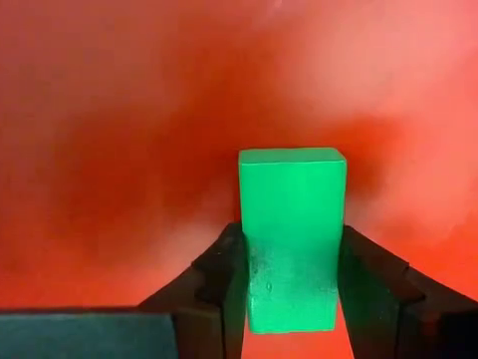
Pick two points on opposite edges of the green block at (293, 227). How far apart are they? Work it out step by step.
Physical size ≈ 6.2 cm
Edge pixels: (292, 148), (296, 332)
Size in pixels = √((296 − 292)² + (332 − 148)²) = 184 px
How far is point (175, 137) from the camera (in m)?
0.105
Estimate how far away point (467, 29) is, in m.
0.105
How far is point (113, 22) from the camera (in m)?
0.091
